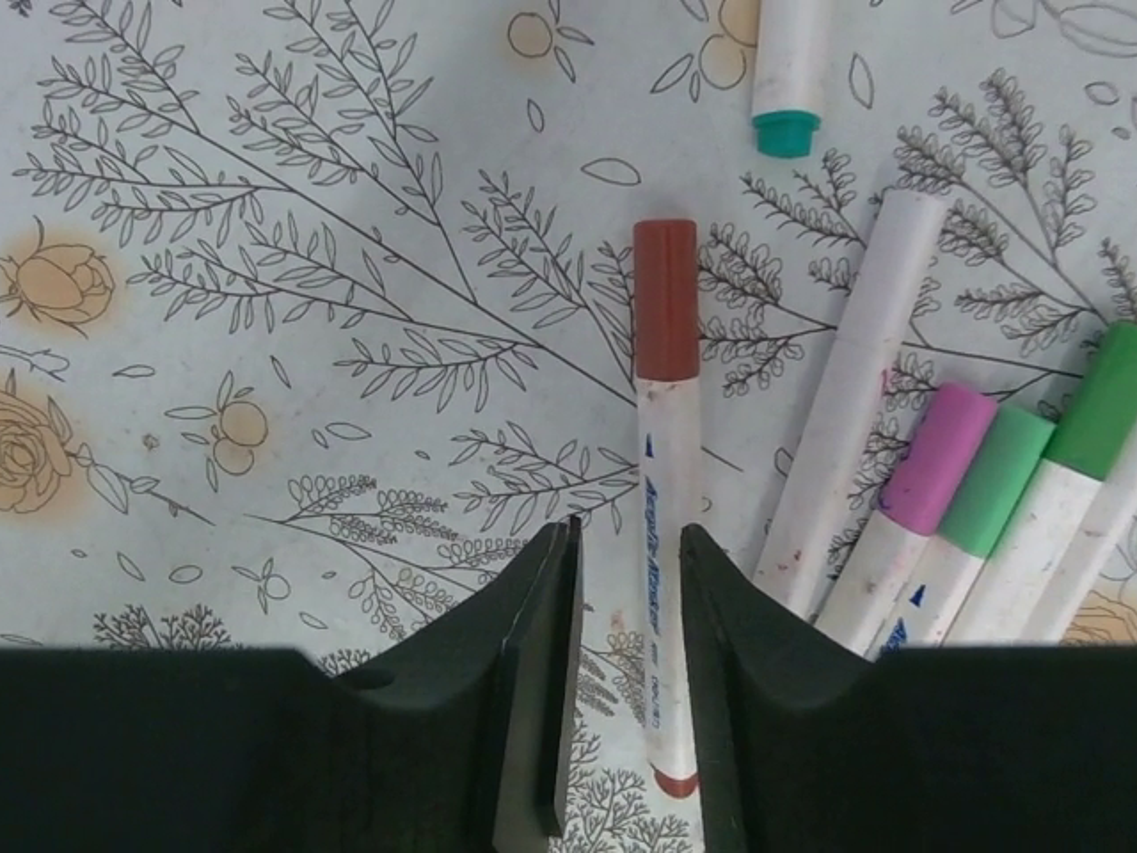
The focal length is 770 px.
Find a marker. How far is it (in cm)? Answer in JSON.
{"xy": [919, 489], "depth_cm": 15.4}
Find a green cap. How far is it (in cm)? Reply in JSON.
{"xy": [1008, 457], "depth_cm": 15.1}
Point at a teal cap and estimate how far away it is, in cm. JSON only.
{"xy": [782, 128], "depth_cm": 14.1}
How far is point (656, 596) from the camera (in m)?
0.163
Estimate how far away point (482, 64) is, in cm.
14.6
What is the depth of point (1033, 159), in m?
0.149
